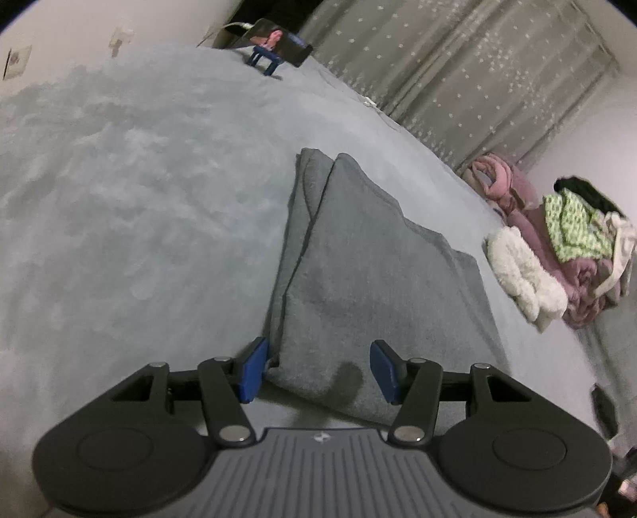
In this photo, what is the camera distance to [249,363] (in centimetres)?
10.3

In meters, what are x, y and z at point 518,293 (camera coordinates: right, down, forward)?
(0.435, 0.038, 0.550)

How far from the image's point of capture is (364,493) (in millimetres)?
42

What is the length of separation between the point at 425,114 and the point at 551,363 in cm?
210.0

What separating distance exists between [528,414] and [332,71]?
2364 millimetres

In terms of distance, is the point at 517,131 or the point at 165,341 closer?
the point at 165,341

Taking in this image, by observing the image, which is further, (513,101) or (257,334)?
(513,101)

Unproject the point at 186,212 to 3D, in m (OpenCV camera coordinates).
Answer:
(-0.086, -0.041, 0.172)

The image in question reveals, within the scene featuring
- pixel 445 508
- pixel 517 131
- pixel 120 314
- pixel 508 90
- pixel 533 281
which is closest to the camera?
pixel 445 508

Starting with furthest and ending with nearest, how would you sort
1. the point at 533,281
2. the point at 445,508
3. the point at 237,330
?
the point at 533,281, the point at 237,330, the point at 445,508

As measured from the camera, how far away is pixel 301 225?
0.757 feet

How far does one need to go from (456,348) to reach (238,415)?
0.21m

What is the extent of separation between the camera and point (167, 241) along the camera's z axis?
151 millimetres

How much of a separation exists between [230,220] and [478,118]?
253.9cm

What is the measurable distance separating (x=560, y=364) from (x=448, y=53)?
2164 millimetres

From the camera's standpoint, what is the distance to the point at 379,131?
78.8cm

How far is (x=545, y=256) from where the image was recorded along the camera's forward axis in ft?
3.71

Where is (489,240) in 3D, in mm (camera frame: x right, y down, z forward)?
(432, -94, 671)

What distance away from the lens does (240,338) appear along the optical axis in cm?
14.6

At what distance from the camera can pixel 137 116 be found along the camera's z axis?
190mm

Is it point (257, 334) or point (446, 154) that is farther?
point (446, 154)

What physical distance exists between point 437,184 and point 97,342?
34.10 inches

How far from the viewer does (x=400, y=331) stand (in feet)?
0.67
